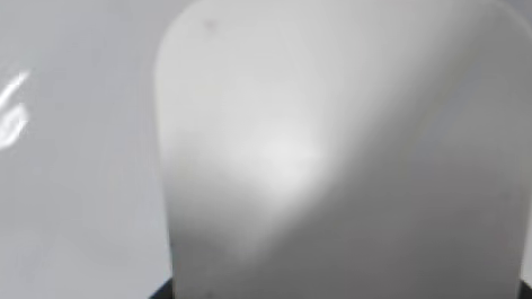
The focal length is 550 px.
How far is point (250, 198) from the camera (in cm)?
9.3
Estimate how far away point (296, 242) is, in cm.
9.5
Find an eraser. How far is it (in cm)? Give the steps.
Position in the image: (349, 166)
Endpoints: (169, 235), (525, 235)
Size in the image = 525 - 169 = 356 px
Real size ~ 6.1 cm
Depth = focal length * real size / size in the image = 550 * 6.1 / 356 = 9.4 cm
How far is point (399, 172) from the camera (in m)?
0.091
